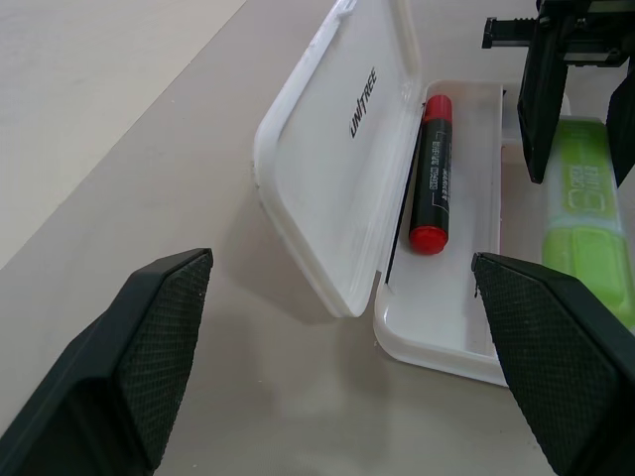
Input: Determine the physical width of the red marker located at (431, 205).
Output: 0.6 inches
